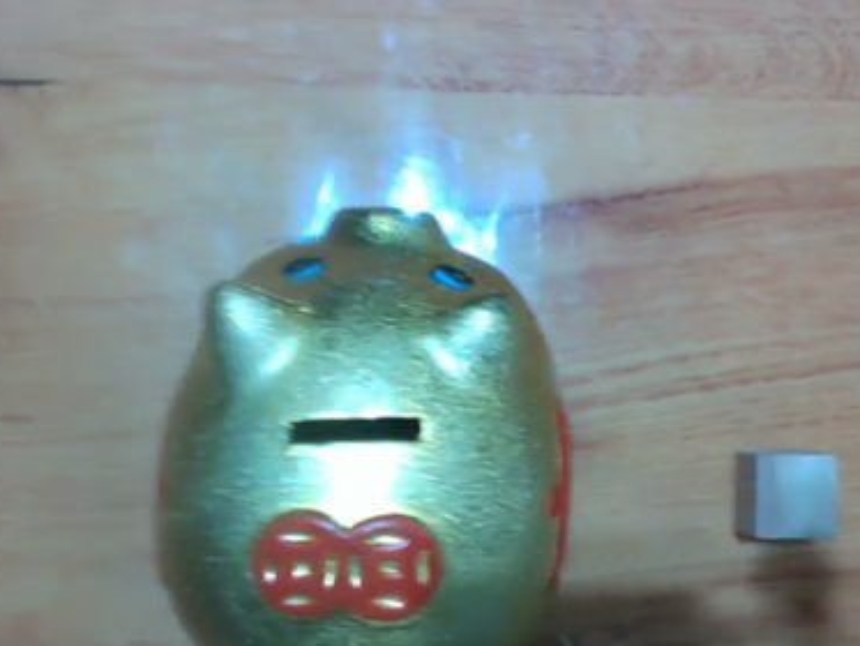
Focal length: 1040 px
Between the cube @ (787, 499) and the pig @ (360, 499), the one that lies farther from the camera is the cube.
